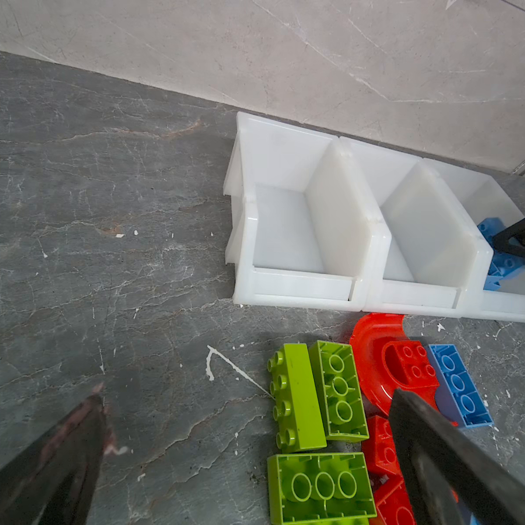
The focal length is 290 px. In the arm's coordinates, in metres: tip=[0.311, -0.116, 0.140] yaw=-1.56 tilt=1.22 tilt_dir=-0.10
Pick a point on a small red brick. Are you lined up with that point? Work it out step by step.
Small red brick: at (408, 364)
Going straight down, the gripper lands at: (195, 478)
Gap right in the picture ≈ 0.176 m
Gap up in the picture ≈ 0.077 m
Picture right, in the arm's axes = (cos(yaw), sin(yaw)) = (cos(-1.56), sin(-1.56)) = (0.011, -1.000)
Picture up, in the arm's axes = (-sin(yaw), cos(yaw)) = (1.000, 0.011)
Move = gap right × picture right + gap up × picture up = 0.176 × (0.011, -1.000) + 0.077 × (1.000, 0.011) = (0.079, -0.175) m
Goal = tip + move = (0.311, -0.116) + (0.079, -0.175) = (0.390, -0.291) m
Distance to move = √(0.079² + (-0.175)²) = 0.192 m
Lined up (within 0.02 m)? 0.192 ≥ 0.02, so no
